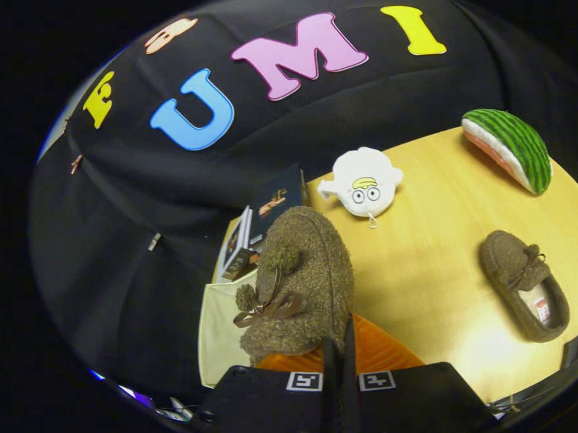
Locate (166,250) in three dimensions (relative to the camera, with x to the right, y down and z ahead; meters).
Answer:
(-0.704, 0.196, 1.052)

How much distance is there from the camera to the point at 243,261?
0.54 m

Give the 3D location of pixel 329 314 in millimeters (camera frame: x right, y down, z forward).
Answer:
(20, 64, 108)

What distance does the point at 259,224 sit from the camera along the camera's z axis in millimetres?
522

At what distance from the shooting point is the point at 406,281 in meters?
0.33

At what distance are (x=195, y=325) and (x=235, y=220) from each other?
0.68 m

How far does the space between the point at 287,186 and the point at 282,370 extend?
0.53m

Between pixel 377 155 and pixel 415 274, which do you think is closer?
pixel 415 274

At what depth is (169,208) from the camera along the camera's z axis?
964 mm

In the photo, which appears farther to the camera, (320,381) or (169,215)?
(169,215)

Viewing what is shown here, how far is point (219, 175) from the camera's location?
2.761 ft

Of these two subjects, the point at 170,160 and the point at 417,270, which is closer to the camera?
the point at 417,270

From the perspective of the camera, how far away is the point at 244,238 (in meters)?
0.53

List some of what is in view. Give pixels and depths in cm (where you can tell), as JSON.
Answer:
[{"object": "white plush toy", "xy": [364, 183], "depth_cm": 43.0}, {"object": "yellow table", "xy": [433, 268], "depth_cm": 30.3}, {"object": "watermelon-slice plush", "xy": [510, 148], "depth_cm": 22.0}, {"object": "brown fuzzy shoe", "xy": [302, 268]}]

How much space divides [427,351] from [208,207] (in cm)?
101.4

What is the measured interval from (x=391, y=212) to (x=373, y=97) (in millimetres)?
470

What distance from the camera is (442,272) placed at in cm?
28.7

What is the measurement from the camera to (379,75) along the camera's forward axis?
1.647 ft
